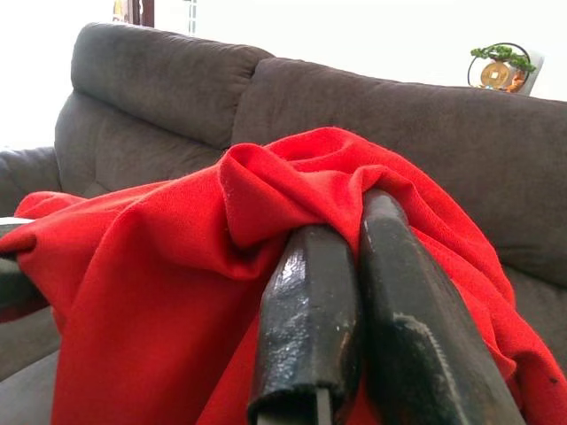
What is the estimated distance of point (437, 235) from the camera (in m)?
0.108

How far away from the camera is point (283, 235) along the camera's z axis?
78 mm

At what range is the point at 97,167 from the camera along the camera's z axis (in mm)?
864

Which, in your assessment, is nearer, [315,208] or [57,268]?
[315,208]

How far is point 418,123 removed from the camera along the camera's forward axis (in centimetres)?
46.3

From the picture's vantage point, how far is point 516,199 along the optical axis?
422mm

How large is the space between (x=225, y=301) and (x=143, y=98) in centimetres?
82.6

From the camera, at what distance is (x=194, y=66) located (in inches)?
28.17

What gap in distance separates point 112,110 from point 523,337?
961 mm

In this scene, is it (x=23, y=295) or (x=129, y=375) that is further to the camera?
(x=23, y=295)

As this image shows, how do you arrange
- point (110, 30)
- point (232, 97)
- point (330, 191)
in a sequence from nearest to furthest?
point (330, 191), point (232, 97), point (110, 30)

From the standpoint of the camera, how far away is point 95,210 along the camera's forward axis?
0.114 meters

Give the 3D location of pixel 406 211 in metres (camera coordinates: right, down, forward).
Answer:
(0.036, 0.001, 0.107)

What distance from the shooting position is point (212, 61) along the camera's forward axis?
69.9cm

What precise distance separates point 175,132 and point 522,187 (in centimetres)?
65.5

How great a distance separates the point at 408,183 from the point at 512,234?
1.341 ft

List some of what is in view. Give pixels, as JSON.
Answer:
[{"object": "plant", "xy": [500, 66]}]

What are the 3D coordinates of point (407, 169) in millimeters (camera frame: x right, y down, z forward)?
(42, -13, 122)
